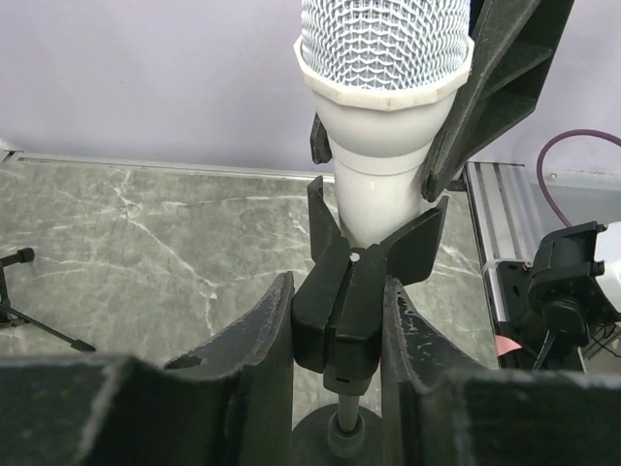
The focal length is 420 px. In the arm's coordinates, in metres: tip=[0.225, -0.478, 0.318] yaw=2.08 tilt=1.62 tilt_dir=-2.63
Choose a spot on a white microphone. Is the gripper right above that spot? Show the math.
White microphone: pixel (384, 50)
Spot straight below the gripper: (344, 284)
Offset right in the image ~ 0.008 m
Offset up in the image ~ 0.010 m
Image right, in the arm's axes = (cos(yaw), sin(yaw)) = (cos(2.08), sin(2.08)) = (-0.487, 0.873)
Image up, in the arm's axes = (-sin(yaw), cos(yaw)) = (-0.873, -0.487)
Move = offset right * image right + offset up * image up = 0.008 * (-0.487, 0.873) + 0.010 * (-0.873, -0.487) = (-0.013, 0.002) m
Target = tip + move = (0.225, -0.478) + (-0.013, 0.002) = (0.212, -0.476) m
Distance to move = sqrt((-0.013)**2 + 0.002**2) = 0.013 m
Lined up (within 0.02 m)? 0.013 < 0.02, so yes
